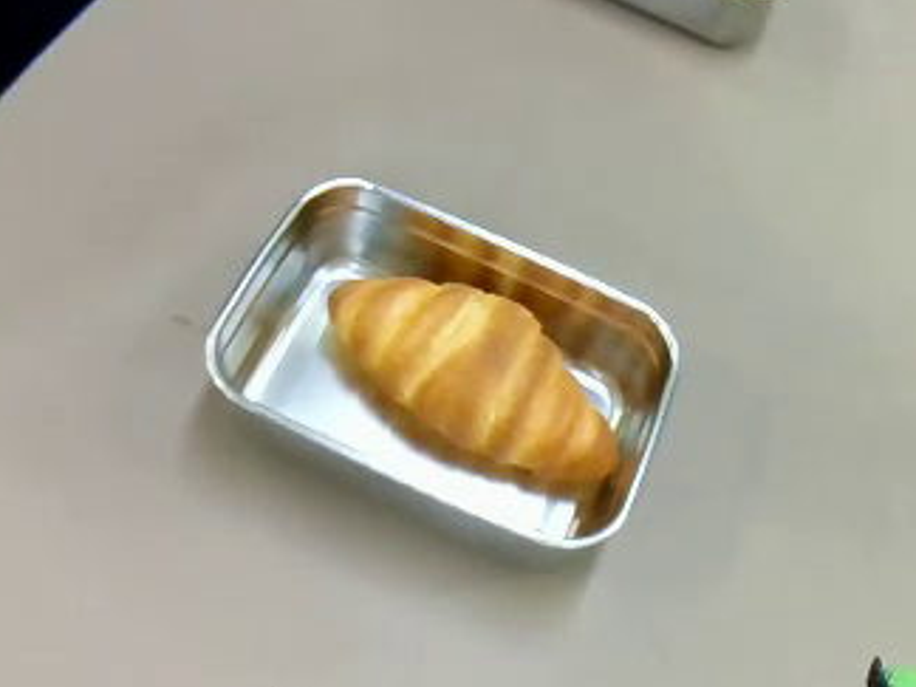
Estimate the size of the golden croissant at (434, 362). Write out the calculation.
Actual span ≈ 12.7 cm
Edges: (334, 329), (602, 419)
Span in the image = sqrt((602 - 334)^2 + (419 - 329)^2) = 283 px
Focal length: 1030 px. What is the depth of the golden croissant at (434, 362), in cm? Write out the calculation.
Depth = focal length * actual span / span in the image = 1030 * 12.7 / 283 = 46.2 cm
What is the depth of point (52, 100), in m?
0.50
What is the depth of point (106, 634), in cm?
38.3
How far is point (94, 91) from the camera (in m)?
0.51
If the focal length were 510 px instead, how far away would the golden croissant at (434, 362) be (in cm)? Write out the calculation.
Depth = focal length * actual span / span in the image = 510 * 12.7 / 283 = 22.9 cm
